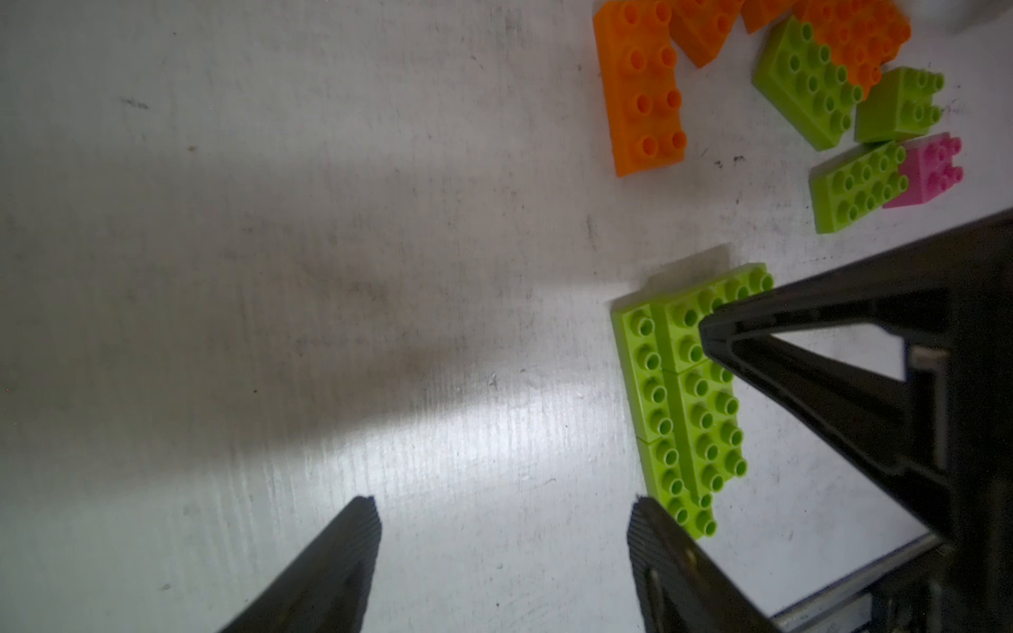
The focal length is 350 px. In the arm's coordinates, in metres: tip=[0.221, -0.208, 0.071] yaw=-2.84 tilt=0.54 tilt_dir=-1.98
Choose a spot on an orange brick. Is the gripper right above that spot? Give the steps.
Orange brick: pixel (631, 25)
Spot straight below the gripper: (454, 432)
Offset right in the picture: about 0.068 m
Offset up in the picture: about 0.156 m
Picture right, in the arm's axes = (cos(yaw), sin(yaw)) = (cos(-2.84), sin(-2.84)) = (-0.955, -0.297)
Picture up, in the arm's axes = (-sin(yaw), cos(yaw)) = (0.297, -0.955)
Move = offset right * picture right + offset up * picture up = 0.068 * (-0.955, -0.297) + 0.156 * (0.297, -0.955) = (-0.019, -0.169) m
Goal = tip + move = (0.221, -0.208) + (-0.019, -0.169) = (0.202, -0.377) m
Length of the move = sqrt((-0.019)^2 + (-0.169)^2) = 0.170 m
Lined up (within 0.02 m)? 0.170 >= 0.02, so no
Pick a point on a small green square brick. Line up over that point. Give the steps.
Small green square brick: pixel (898, 113)
Spot straight below the gripper: (454, 432)
Offset right in the picture: about 0.241 m
Offset up in the picture: about 0.146 m
Picture right, in the arm's axes = (cos(yaw), sin(yaw)) = (cos(-2.84), sin(-2.84)) = (-0.955, -0.297)
Picture up, in the arm's axes = (-sin(yaw), cos(yaw)) = (0.297, -0.955)
Move = offset right * picture right + offset up * picture up = 0.241 * (-0.955, -0.297) + 0.146 * (0.297, -0.955) = (-0.187, -0.211) m
Goal = tip + move = (0.221, -0.208) + (-0.187, -0.211) = (0.034, -0.419) m
Length of the move = sqrt((-0.187)^2 + (-0.211)^2) = 0.282 m
Already lined up (within 0.02 m)? 0.282 >= 0.02, so no
